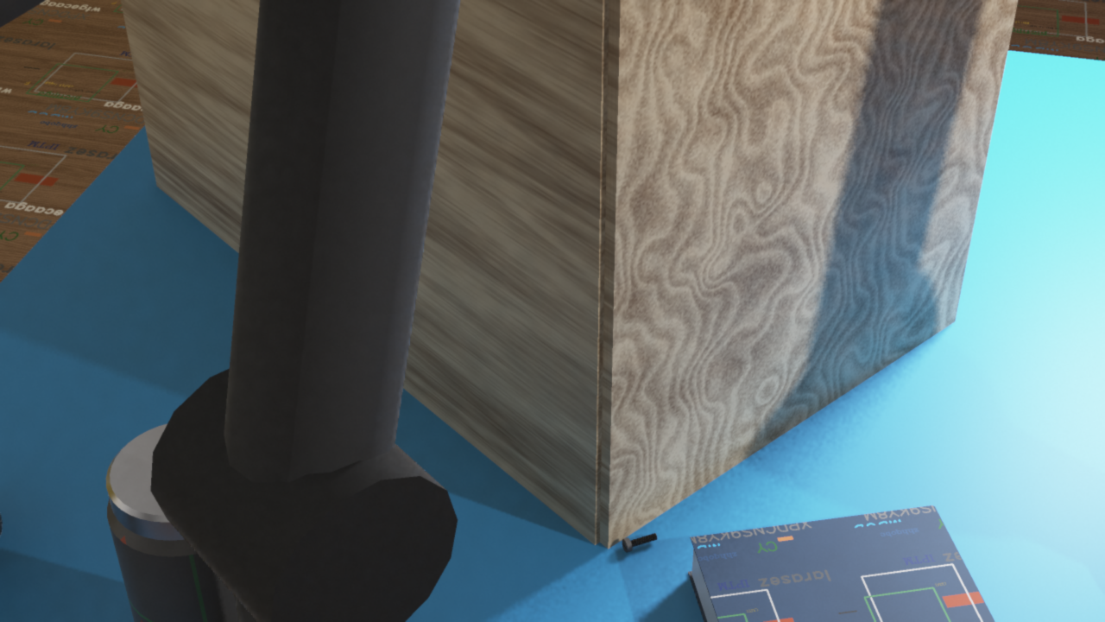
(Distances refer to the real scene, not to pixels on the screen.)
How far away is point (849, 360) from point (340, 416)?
454mm

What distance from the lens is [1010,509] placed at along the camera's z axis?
0.841 m

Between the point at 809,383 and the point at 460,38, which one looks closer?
the point at 460,38

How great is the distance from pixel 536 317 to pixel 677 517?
5.90 inches

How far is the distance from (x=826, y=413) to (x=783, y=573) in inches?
6.34

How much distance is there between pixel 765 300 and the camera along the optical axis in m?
0.808

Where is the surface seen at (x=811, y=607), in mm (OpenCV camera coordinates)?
(128, 146, 751)

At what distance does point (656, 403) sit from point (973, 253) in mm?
352

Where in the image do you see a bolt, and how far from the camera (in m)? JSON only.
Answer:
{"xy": [637, 542], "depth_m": 0.816}

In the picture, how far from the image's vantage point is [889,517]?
0.800 meters

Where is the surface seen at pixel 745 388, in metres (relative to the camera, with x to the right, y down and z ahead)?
(0.106, 0.042, 0.837)

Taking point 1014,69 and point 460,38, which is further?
point 1014,69

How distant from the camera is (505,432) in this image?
2.781ft

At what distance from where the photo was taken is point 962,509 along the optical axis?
84.1cm

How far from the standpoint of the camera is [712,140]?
27.98 inches

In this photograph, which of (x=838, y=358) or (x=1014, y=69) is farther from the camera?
(x=1014, y=69)

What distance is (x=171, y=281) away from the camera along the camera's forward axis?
101.5cm

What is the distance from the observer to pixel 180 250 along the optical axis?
41.05 inches
